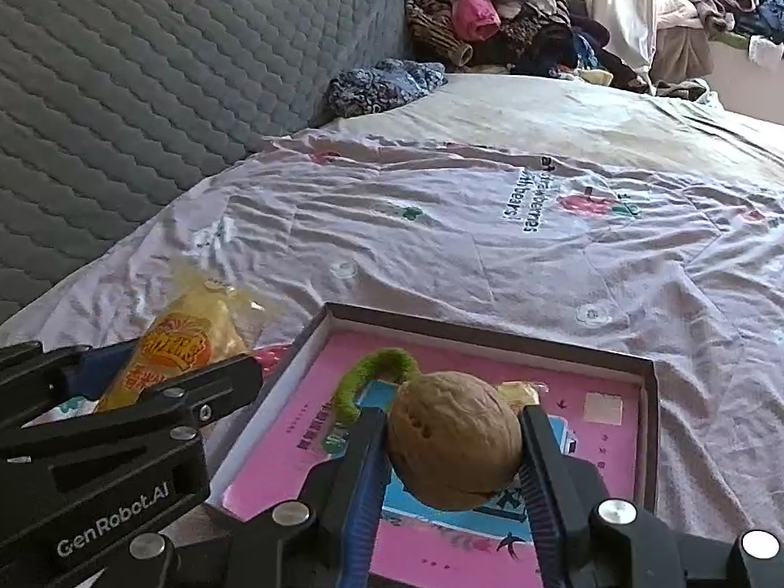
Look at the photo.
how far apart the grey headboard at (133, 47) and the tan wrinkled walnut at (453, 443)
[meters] 0.888m
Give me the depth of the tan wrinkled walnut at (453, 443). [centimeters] 10.2cm
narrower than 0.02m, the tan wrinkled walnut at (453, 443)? no
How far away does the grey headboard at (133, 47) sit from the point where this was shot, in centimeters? 61.9cm
